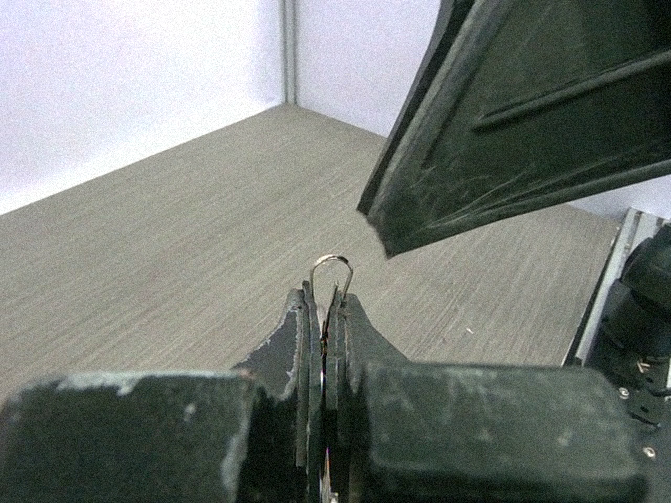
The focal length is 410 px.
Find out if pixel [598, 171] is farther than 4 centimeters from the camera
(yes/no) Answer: Yes.
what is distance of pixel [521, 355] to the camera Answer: Close to 43.5 centimeters.
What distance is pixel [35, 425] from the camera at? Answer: It's 3.1 centimeters away.
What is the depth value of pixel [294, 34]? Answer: 87.5 centimeters from the camera.
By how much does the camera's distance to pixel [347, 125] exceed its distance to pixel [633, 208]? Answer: Pixel [347, 125] sits 20.9 centimeters further back.
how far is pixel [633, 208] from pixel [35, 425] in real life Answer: roughly 80.8 centimeters
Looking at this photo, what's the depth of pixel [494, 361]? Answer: The depth is 42.7 centimeters.
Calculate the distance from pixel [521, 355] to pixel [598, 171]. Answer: My estimate is 38.1 centimeters.
